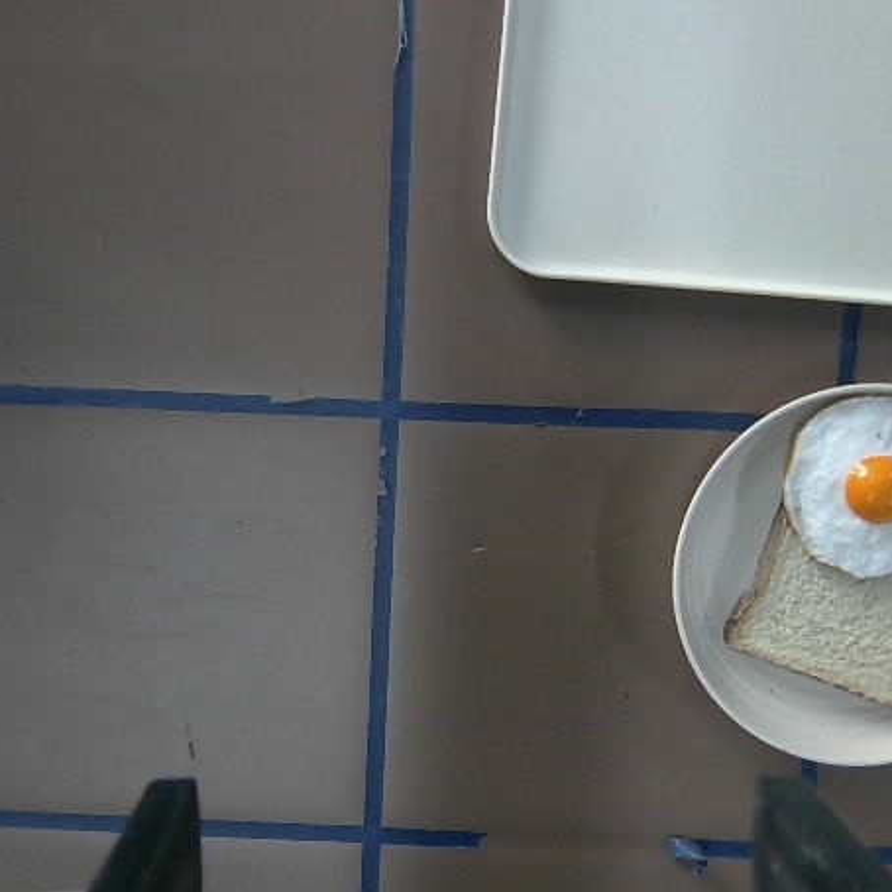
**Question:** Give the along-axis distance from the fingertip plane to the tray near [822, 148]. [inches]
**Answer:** Around 13.2 inches

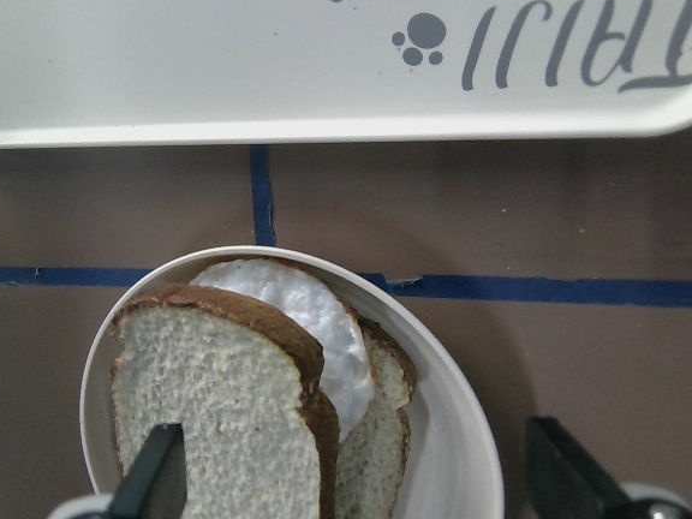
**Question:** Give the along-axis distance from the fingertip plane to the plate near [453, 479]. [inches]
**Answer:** Around 2.7 inches

